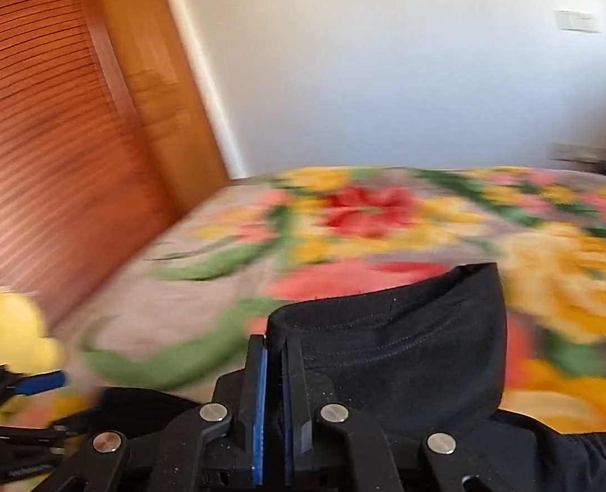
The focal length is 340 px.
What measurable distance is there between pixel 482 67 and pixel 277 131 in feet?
3.478

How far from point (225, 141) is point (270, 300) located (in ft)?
4.953

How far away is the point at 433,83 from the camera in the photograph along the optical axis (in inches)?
50.39

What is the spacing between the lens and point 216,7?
145.2cm

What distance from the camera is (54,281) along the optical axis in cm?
65.0

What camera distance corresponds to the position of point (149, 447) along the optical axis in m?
0.066

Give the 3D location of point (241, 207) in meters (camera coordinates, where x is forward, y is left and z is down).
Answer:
(0.850, 0.154, -0.096)

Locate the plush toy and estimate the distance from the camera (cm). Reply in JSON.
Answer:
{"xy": [4, 323], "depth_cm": 39.2}

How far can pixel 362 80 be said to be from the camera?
1408mm

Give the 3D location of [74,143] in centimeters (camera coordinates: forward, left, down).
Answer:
(67.4, 54.6, -25.8)

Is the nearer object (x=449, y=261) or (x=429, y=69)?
(x=449, y=261)

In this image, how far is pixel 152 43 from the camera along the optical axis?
1395mm

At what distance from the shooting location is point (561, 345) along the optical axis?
1.115ft

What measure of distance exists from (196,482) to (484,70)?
155.6 cm

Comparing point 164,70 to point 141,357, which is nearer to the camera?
point 141,357

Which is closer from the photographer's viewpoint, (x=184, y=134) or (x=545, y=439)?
(x=545, y=439)

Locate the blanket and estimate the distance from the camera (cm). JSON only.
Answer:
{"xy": [563, 278], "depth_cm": 42.8}

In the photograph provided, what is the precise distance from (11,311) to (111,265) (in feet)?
1.260

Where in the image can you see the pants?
(401, 345)

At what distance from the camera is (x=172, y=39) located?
1.485 m
